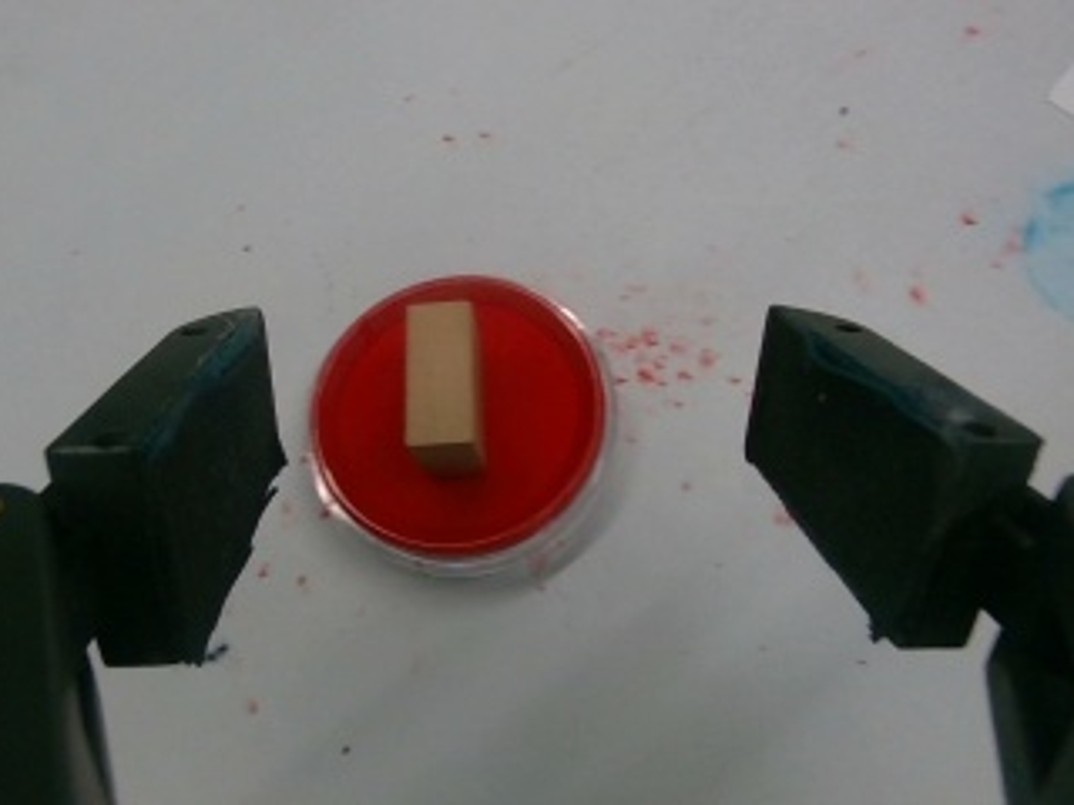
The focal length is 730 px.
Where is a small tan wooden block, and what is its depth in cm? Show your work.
Pixel: (441, 387)
Opposite edges: (443, 303), (443, 474)
Apparent size = 474 - 303 = 171 px
True size ≈ 4.0 cm
Distance from the camera = focal length × true size / apparent size = 730 × 4.0 / 171 = 17.1 cm
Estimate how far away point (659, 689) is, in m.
0.17
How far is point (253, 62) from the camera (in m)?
0.26
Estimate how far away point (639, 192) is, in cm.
22.0
